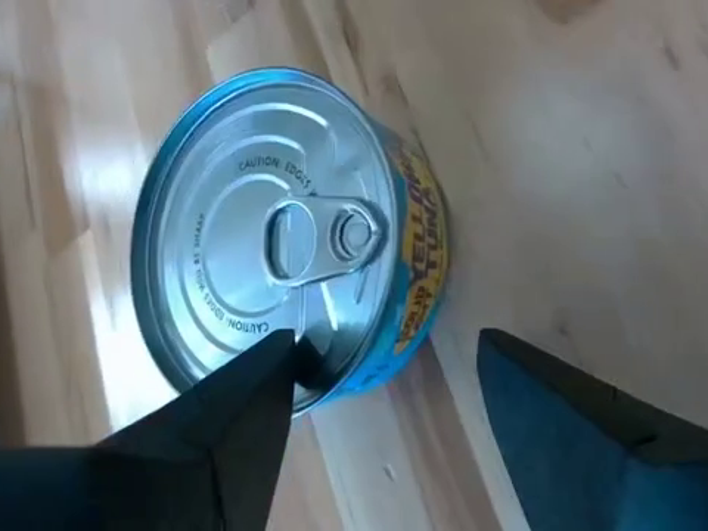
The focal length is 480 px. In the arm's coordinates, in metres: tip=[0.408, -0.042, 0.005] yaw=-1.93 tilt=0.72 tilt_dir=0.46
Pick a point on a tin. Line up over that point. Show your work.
Tin: pixel (292, 230)
Going straight down, the gripper lands at: (393, 353)
Gap right in the picture ≈ -0.019 m
Gap up in the picture ≈ 0.028 m
Picture right, in the arm's axes = (cos(yaw), sin(yaw)) = (cos(-1.93), sin(-1.93)) = (-0.352, -0.936)
Picture up, in the arm's axes = (-sin(yaw), cos(yaw)) = (0.936, -0.352)
Move = gap right * picture right + gap up * picture up = -0.019 * (-0.352, -0.936) + 0.028 * (0.936, -0.352) = (0.033, 0.008) m
New position = tip + move = (0.408, -0.042) + (0.033, 0.008) = (0.441, -0.034) m
Length of the move = sqrt(0.033^2 + 0.008^2) = 0.034 m
Lined up before the move (within 0.02 m)? 0.034 >= 0.02, so no
